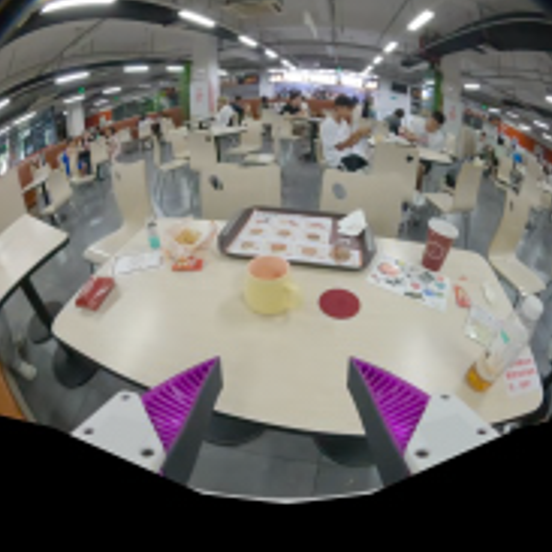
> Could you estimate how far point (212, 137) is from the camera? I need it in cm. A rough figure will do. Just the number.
217
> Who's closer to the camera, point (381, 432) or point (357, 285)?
point (381, 432)
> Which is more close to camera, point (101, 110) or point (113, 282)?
point (113, 282)
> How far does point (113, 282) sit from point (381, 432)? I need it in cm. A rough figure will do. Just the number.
66
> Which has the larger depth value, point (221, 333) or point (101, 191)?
point (101, 191)
